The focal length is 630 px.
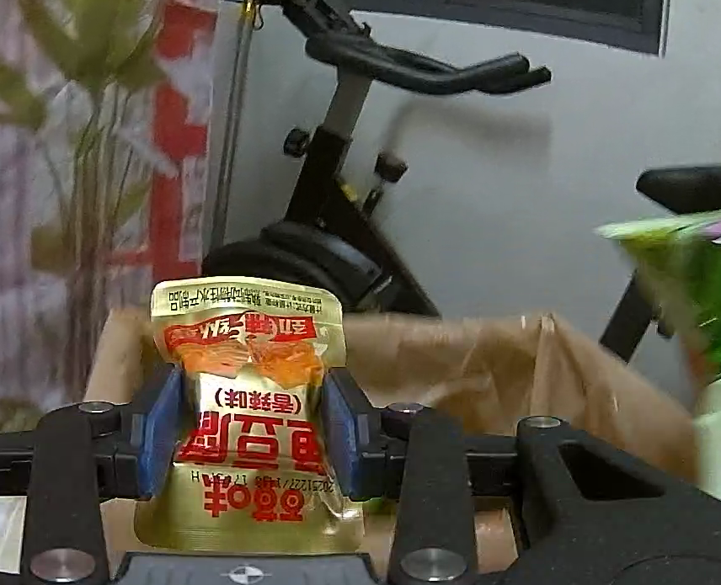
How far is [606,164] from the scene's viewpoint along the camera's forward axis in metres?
1.099

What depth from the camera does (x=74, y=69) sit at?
581 millimetres

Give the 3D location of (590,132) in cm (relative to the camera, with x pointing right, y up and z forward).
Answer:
(43.8, 28.4, 109.9)

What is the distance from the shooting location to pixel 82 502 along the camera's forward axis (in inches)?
2.80

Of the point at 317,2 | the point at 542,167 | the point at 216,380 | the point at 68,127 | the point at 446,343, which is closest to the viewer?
the point at 216,380

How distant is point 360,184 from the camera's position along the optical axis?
116.6cm

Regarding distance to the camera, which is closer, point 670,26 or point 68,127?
point 68,127

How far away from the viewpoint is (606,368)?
0.360 meters

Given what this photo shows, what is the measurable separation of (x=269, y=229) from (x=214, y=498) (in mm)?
986

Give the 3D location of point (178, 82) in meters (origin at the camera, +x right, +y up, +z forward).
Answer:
(-0.223, 0.261, 0.732)

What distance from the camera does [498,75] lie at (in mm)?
718

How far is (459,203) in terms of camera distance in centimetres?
123.3

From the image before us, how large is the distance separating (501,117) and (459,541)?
1.177 m

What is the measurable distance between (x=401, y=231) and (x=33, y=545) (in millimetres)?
1250

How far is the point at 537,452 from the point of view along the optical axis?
0.093 meters

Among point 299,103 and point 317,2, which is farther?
point 299,103

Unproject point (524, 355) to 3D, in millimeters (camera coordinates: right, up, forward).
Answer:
(113, -44, 424)

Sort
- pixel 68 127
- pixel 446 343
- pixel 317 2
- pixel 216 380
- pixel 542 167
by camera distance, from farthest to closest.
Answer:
pixel 542 167
pixel 317 2
pixel 68 127
pixel 446 343
pixel 216 380

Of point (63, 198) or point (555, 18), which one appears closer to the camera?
point (63, 198)

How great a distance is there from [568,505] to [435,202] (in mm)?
1202

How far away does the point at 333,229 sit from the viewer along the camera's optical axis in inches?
42.43

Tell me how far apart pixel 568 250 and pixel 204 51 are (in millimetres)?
762

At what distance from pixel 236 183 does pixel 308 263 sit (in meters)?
0.379
